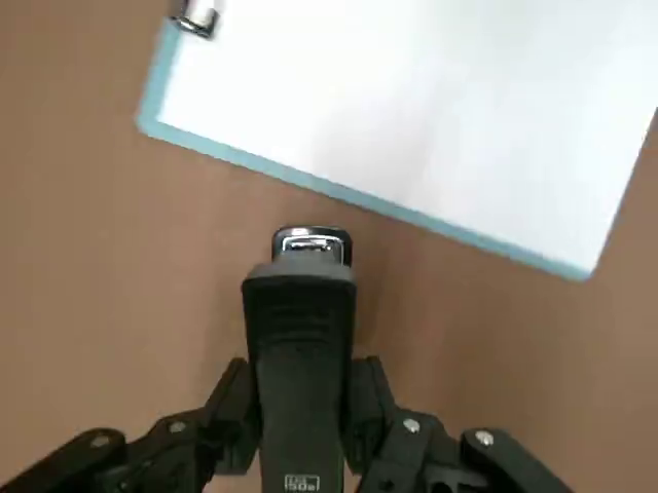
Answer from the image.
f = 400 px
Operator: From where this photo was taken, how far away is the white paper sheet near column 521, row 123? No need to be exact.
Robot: 0.25m
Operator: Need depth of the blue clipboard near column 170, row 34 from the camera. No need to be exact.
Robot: 0.23m
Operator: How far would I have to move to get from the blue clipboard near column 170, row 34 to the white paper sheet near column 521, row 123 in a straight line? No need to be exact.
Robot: 0.22m
